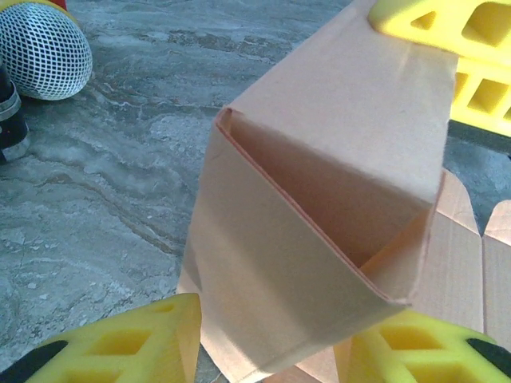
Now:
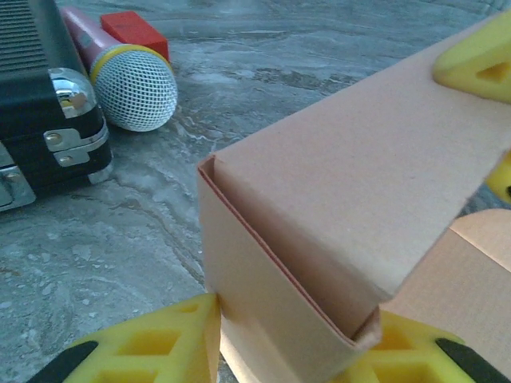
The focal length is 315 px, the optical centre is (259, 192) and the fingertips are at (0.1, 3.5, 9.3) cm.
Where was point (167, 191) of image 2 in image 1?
[99, 162]
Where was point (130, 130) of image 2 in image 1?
[41, 99]
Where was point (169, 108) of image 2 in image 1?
[86, 71]
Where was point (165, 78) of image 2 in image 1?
[77, 36]
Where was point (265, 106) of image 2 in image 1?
[186, 69]
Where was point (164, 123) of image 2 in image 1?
[80, 89]
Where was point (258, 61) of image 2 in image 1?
[169, 22]
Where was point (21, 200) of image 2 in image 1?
out of view
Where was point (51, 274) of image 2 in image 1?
out of view
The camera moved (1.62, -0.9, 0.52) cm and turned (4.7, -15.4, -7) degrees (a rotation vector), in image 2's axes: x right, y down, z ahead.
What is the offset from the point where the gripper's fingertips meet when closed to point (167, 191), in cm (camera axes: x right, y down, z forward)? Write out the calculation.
In image 1: (99, 162)
Lens distortion: small
Corrected for the turn = (99, 162) rotated by (-4.7, 15.4, 7) degrees = (198, 177)
Parallax in x = 198 − 167 = 31 px
Pixels from centre = 198 − 259 = -61 px
Depth = (focal length × move right − pixels from centre × move ahead) / parallax = (315 × 1.62 − (-61) × 0.52) / 31 = (510.3 − (-31.72)) / 31 = 542.02 / 31 = 17.5 cm
Right of the camera = (x − centre x) × depth / focal length = (167 − 259) × 17.5 / 315 = -5.1 cm
Down from the camera = (y − centre y) × depth / focal length = (191 − 192) × 17.5 / 315 = -0.1 cm
Offset = (right, down, depth) − fingertips = (-5.1, -0.1, 17.5) − (0.1, 3.5, 9.3) = (-5.2, -3.6, 8.2) cm
Between the fingers? no
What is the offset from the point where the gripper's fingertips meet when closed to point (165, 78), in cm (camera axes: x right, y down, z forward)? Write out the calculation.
In image 1: (77, 36)
Lens distortion: small
Corrected for the turn = (77, 36) rotated by (-4.7, 15.4, 7) degrees = (196, 67)
Parallax in x = 196 − 165 = 31 px
Pixels from centre = 196 − 259 = -63 px
Depth = (focal length × move right − pixels from centre × move ahead) / parallax = (315 × 1.62 − (-63) × 0.52) / 31 = (510.3 − (-32.76)) / 31 = 543.06 / 31 = 17.5 cm
Right of the camera = (x − centre x) × depth / focal length = (165 − 259) × 17.5 / 315 = -5.2 cm
Down from the camera = (y − centre y) × depth / focal length = (78 − 192) × 17.5 / 315 = -6.3 cm
Offset = (right, down, depth) − fingertips = (-5.2, -6.3, 17.5) − (0.1, 3.5, 9.3) = (-5.3, -9.8, 8.2) cm
Between the fingers? no
